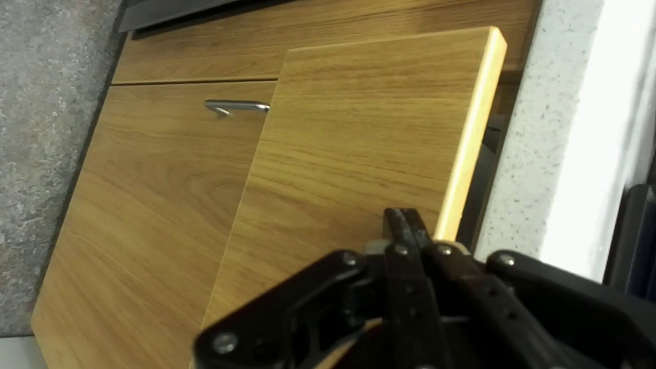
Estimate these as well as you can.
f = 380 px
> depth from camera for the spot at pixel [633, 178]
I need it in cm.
36.2 cm
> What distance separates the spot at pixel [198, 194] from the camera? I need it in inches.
16.1 in
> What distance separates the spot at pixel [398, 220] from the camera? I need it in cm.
15.3 cm
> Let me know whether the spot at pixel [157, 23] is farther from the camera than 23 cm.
yes
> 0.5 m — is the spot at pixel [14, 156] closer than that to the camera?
no
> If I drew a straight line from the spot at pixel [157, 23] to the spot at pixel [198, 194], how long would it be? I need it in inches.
12.4 in
